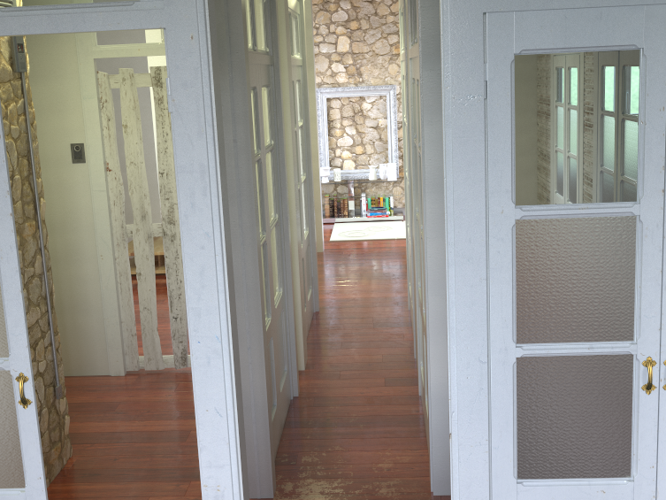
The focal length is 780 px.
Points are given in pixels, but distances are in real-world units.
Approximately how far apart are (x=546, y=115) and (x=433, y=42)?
1225mm

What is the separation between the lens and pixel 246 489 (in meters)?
2.65

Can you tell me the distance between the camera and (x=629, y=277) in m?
2.35

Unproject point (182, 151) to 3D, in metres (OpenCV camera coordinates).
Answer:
(-0.45, -0.29, 2.31)

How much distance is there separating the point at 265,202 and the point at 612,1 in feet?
7.78

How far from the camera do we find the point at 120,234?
17.6ft

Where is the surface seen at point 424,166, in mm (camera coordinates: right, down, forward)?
(411, -375, 3513)

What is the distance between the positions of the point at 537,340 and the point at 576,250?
303 mm

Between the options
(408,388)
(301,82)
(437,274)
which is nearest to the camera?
(437,274)

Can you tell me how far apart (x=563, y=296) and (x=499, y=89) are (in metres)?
0.66

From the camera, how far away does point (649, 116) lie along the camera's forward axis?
2.22 metres

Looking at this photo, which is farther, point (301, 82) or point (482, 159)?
point (301, 82)

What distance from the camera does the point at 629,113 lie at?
88.2 inches

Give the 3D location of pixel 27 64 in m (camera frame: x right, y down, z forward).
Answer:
(-1.55, -0.94, 3.94)

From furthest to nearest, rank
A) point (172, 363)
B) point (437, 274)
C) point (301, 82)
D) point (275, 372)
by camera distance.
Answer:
1. point (301, 82)
2. point (172, 363)
3. point (275, 372)
4. point (437, 274)

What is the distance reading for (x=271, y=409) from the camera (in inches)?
170

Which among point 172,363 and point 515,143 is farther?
point 172,363

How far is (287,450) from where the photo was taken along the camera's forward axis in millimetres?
4366

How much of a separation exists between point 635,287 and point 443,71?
0.87 m

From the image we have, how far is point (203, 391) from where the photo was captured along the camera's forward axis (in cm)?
249

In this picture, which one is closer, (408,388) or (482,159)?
(482,159)

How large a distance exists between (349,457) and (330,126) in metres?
6.98

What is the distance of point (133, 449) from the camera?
14.7 ft
